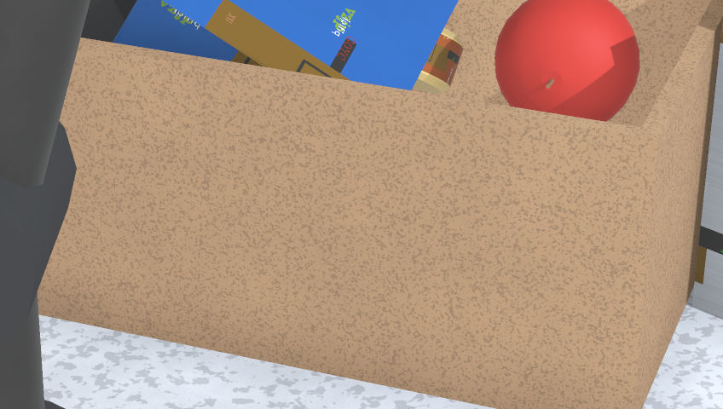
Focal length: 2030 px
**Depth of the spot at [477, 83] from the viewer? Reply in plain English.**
It's 1315 mm away.

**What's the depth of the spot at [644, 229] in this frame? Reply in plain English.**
Depth: 991 mm.

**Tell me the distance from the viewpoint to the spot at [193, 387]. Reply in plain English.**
It's about 1080 mm away.

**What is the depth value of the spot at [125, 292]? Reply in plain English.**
1117 mm.

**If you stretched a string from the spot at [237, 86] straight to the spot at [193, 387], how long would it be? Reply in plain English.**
Looks like 166 mm.

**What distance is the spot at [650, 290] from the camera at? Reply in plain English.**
Its depth is about 1028 mm.

